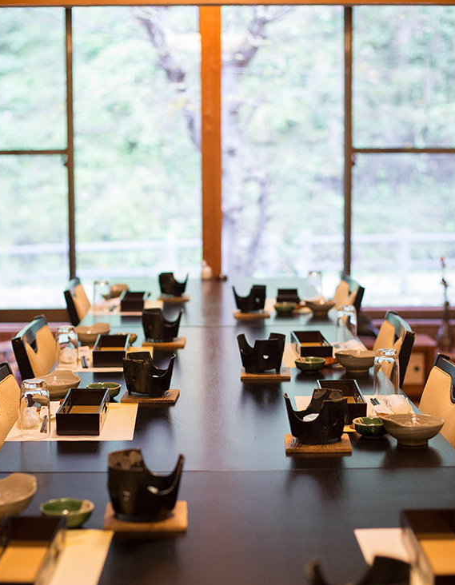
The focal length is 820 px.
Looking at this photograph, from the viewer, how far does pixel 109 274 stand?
18.8 ft

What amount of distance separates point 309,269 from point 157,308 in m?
2.28

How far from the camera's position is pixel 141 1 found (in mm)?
4756

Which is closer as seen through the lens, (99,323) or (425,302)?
(99,323)

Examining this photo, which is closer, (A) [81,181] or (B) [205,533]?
(B) [205,533]

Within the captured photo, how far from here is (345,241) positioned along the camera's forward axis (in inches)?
222

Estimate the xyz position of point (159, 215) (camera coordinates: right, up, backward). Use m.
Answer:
(-0.47, 0.53, -5.66)

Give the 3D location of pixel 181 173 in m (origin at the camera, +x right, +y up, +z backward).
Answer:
(-0.31, 0.82, -5.63)

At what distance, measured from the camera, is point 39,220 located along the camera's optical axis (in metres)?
5.59

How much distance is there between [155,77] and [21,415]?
12.8 ft

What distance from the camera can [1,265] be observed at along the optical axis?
5.63 meters

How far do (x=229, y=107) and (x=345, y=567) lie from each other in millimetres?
4593

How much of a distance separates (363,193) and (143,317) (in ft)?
9.36

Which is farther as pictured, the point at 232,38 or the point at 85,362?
the point at 232,38

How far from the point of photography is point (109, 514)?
1.53m

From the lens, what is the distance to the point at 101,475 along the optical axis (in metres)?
1.76

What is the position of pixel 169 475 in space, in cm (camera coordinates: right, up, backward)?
(-12, -37, -164)

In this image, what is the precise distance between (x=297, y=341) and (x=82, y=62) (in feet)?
10.8

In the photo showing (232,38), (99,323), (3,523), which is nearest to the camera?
(3,523)

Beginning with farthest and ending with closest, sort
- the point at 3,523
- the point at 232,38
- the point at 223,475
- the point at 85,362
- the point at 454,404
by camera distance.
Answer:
the point at 232,38
the point at 85,362
the point at 454,404
the point at 223,475
the point at 3,523

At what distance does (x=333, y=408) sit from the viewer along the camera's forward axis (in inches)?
76.3

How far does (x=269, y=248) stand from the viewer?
5735 mm

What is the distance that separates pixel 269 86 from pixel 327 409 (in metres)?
4.01
